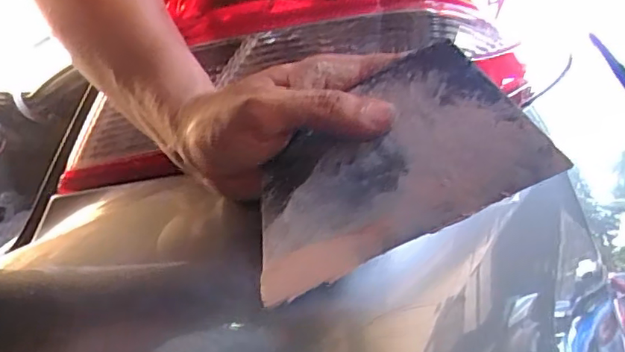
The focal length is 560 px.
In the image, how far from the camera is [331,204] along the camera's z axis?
27.2 centimetres

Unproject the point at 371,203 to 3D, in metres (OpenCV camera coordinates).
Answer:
(0.027, 0.013, 0.261)

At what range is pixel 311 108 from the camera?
27.6 centimetres

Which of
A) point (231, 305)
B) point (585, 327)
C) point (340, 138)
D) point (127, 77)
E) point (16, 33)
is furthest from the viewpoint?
point (16, 33)

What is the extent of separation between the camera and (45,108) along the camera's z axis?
1.358m

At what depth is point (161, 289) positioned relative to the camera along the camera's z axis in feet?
1.398

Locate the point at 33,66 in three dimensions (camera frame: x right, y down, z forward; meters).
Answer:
(-0.611, -0.239, 1.235)

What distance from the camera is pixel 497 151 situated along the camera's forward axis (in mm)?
244

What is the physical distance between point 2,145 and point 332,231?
53.82 inches

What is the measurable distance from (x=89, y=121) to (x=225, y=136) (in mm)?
218

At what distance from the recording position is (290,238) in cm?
27.3

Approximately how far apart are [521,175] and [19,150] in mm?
1418

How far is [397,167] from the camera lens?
26.4 cm

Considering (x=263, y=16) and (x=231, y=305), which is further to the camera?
(x=263, y=16)

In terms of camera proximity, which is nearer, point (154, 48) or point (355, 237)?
point (355, 237)

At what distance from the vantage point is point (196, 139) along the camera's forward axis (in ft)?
1.011

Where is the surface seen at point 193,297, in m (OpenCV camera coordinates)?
(-0.087, 0.089, 0.412)

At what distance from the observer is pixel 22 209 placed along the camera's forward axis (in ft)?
4.568

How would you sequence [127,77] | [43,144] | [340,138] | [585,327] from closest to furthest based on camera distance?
[340,138] → [127,77] → [585,327] → [43,144]

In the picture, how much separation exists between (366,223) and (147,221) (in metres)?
0.250

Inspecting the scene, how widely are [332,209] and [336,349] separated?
106 mm

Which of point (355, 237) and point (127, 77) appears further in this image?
point (127, 77)
